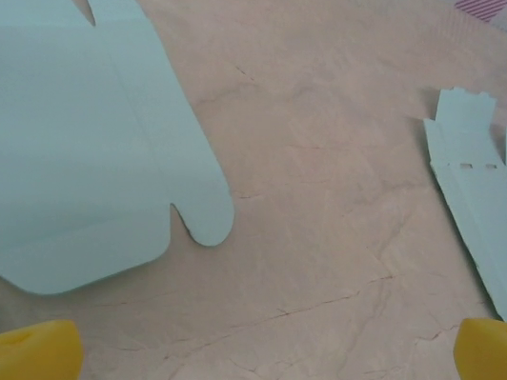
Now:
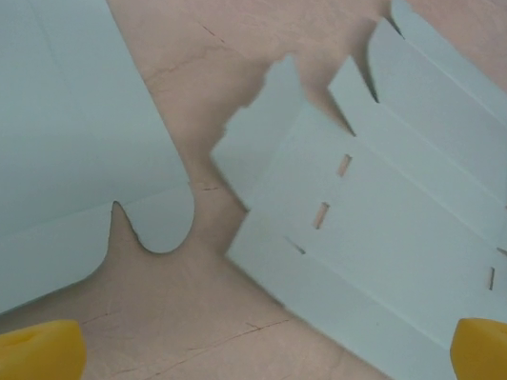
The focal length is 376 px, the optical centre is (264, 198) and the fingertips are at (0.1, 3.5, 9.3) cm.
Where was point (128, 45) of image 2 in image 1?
[178, 81]
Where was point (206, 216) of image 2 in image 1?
[242, 219]
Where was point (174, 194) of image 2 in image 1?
[218, 200]
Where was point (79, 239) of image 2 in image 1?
[145, 231]
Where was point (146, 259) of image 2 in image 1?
[196, 251]
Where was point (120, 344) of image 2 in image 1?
[178, 318]
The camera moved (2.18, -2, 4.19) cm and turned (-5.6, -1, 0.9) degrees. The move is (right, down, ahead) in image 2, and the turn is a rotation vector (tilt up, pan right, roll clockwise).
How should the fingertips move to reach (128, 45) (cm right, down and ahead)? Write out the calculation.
Same point in image 1: (178, 81)
Lens distortion: small
Without the rotation = (178, 81) rotated by (5.6, 1, -0.9) degrees = (180, 41)
Shift in x = 180 - 128 = 52 px
Pixels from centre = 180 - 264 = -84 px
Depth = (focal length * move right - pixels from centre * move ahead) / shift = (376 * 2.18 - (-84) * 4.19) / 52 = (819.68 - (-351.96)) / 52 = 1171.64 / 52 = 22.5 cm
Right of the camera ~ -8.2 cm
Down from the camera ~ -9.3 cm
From the fingertips = (right, down, depth) - fingertips = (-8.2, -9.3, 22.5) - (0.1, 3.5, 9.3) = (-8.3, -12.8, 13.2) cm
Between the fingers? no
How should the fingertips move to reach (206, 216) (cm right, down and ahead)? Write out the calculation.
Same point in image 1: (242, 219)
Lens distortion: small
Without the rotation = (242, 219) rotated by (5.6, 1, -0.9) degrees = (249, 183)
Shift in x = 249 - 206 = 43 px
Pixels from centre = 249 - 264 = -15 px
Depth = (focal length * move right - pixels from centre * move ahead) / shift = (376 * 2.18 - (-15) * 4.19) / 43 = (819.68 - (-62.85)) / 43 = 882.53 / 43 = 20.5 cm
Right of the camera = (x - centre x) * depth / focal length = (206 - 264) * 20.5 / 376 = -3.2 cm
Down from the camera = (y - centre y) * depth / focal length = (216 - 198) * 20.5 / 376 = 1.0 cm
From the fingertips = (right, down, depth) - fingertips = (-3.2, 1.0, 20.5) - (0.1, 3.5, 9.3) = (-3.3, -2.5, 11.2) cm
Between the fingers? no
